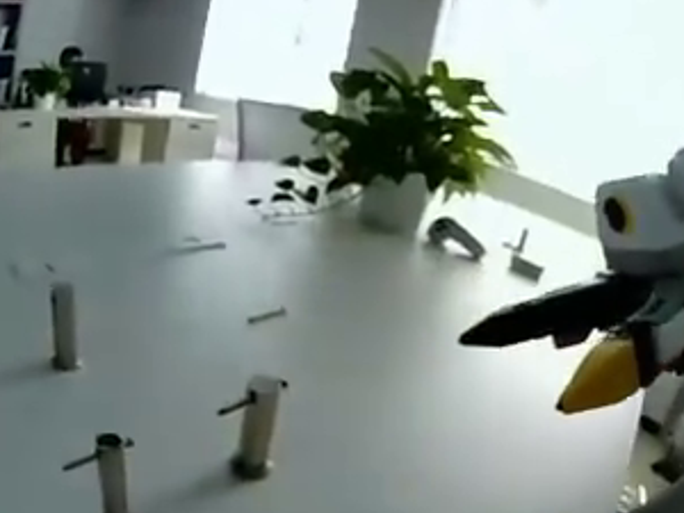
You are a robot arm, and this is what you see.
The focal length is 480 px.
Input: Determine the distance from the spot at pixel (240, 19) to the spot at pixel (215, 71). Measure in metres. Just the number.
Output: 0.53
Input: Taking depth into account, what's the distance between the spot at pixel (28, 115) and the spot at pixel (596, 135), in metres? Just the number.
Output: 3.04
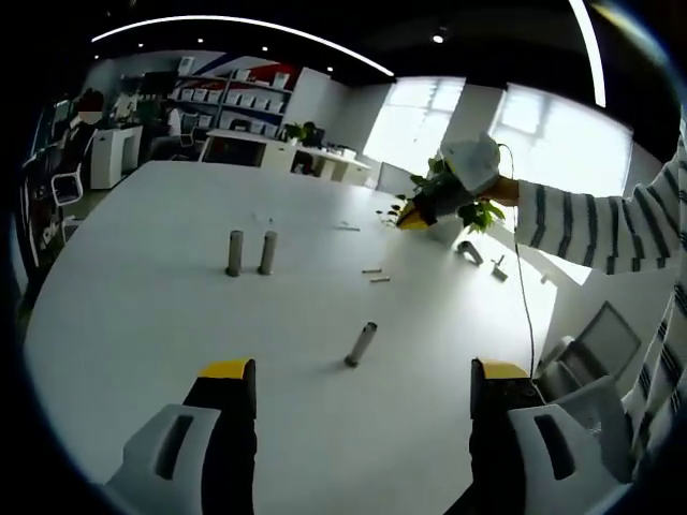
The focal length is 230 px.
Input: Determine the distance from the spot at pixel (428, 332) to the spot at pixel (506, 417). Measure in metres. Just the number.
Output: 0.31
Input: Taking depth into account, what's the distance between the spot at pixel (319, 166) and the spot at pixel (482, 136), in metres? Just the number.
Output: 3.88
